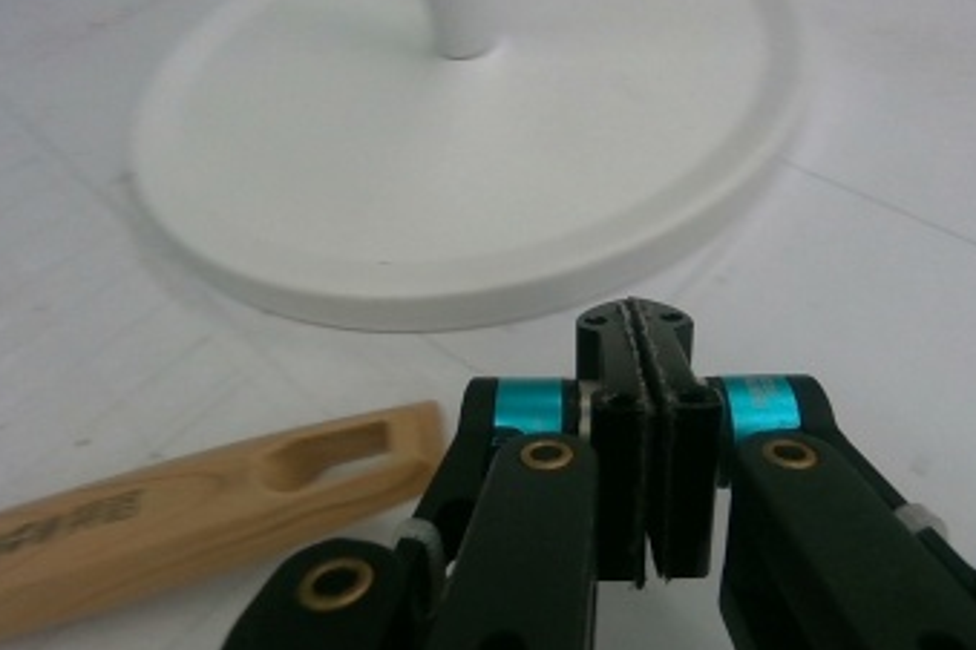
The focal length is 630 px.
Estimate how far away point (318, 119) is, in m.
0.179
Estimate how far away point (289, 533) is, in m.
0.108
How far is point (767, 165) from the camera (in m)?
0.155
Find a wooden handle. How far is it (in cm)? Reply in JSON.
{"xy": [61, 556], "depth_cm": 10.3}
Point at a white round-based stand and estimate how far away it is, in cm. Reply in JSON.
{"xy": [418, 168], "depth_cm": 16.2}
